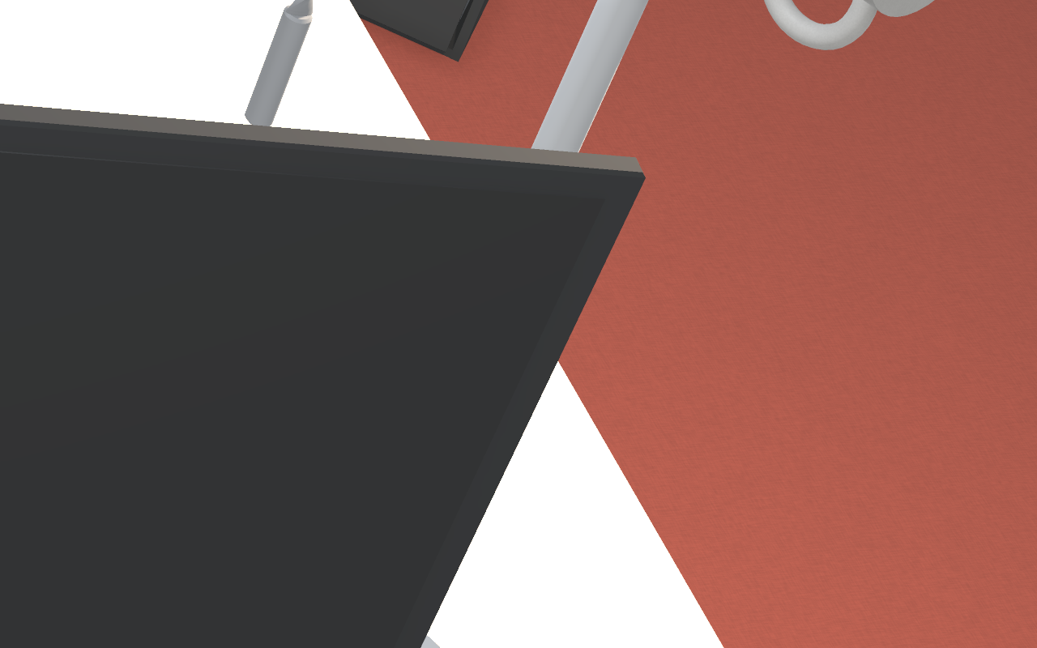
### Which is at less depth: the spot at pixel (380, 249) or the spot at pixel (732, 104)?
the spot at pixel (380, 249)

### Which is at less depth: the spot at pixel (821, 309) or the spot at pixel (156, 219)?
the spot at pixel (156, 219)

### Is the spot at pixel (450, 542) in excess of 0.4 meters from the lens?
yes

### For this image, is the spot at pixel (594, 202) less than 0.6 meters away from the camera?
no

